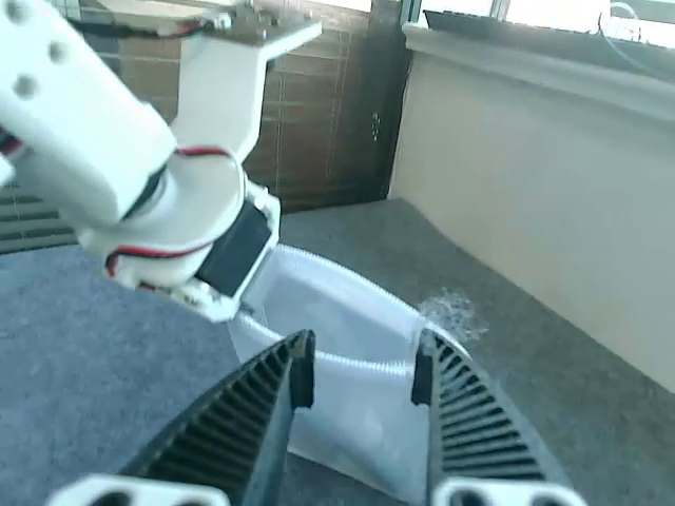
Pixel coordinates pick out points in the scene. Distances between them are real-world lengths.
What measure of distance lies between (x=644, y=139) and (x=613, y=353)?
20.8 cm

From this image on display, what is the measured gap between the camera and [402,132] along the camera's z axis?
73.2cm

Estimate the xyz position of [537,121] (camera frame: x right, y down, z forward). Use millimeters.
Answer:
(200, -142, 512)

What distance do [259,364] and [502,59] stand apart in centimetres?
52.2

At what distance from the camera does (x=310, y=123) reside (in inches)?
26.62

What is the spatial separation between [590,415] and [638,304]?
0.128m

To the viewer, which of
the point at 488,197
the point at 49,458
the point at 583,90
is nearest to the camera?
the point at 49,458

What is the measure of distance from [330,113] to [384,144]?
0.108 m

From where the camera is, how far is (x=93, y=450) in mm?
312

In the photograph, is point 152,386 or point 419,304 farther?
point 419,304

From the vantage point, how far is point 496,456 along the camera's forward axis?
0.081 meters

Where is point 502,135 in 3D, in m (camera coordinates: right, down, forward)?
(0.177, -0.138, 0.556)

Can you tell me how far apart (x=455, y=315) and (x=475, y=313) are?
0.073 ft

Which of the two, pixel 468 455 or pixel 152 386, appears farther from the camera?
pixel 152 386

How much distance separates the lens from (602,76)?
43.5 cm

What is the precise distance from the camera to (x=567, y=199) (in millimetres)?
499

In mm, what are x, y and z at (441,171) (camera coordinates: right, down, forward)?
(126, -115, 662)

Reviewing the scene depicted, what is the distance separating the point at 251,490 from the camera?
0.268ft

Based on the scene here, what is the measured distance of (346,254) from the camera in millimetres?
589

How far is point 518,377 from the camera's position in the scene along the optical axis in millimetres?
425

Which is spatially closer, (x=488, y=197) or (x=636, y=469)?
(x=636, y=469)

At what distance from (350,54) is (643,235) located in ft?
1.402

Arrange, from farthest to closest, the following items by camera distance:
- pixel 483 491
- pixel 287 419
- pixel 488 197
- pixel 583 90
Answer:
pixel 488 197 > pixel 583 90 > pixel 287 419 > pixel 483 491
